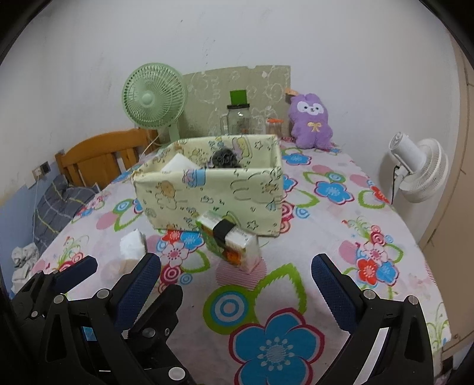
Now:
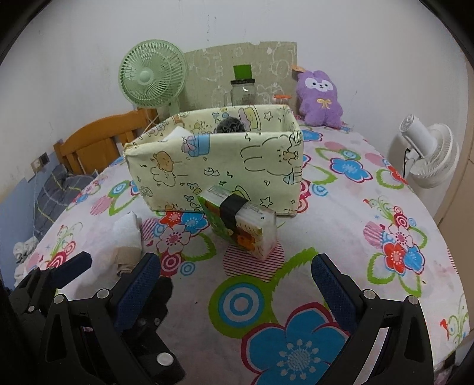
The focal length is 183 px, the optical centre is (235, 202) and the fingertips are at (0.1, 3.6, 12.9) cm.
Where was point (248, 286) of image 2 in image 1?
[235, 293]
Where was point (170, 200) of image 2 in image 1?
[171, 221]
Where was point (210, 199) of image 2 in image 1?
[205, 223]
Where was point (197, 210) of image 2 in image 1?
[194, 230]
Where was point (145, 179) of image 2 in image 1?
[150, 202]
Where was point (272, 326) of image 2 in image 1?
[254, 326]
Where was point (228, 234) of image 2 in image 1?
[219, 251]
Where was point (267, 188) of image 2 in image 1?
[253, 213]
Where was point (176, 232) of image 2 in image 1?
[176, 249]
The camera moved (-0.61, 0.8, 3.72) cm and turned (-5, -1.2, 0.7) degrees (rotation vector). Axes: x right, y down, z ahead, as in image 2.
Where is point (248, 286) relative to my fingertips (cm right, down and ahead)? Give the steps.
Match in image 1: (235, 293)
Lens distortion: too large to triangulate
Estimated depth ≈ 14.4 cm
Right of the camera ≈ 1.1 cm
Down from the camera ≈ 7.1 cm
Offset = (right, down, depth) - fingertips = (1.1, 7.1, 14.4) - (0.1, 3.6, 12.9) = (1.0, 3.5, 1.5) cm
Between the fingers? no
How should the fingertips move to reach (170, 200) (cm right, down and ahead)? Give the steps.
Match in image 1: (171, 221)
Lens distortion: small
With the camera's turn undone = (171, 221) rotated by (5, 1.2, -0.7) degrees = (176, 206)
Parallax in x = 176 - 170 = 6 px, too small to triangulate
Estimated depth ≈ 21.0 cm
Right of the camera ≈ -7.9 cm
Down from the camera ≈ -0.3 cm
Offset = (right, down, depth) - fingertips = (-7.9, -0.3, 21.0) - (0.1, 3.6, 12.9) = (-8.0, -3.9, 8.1) cm
Between the fingers? no
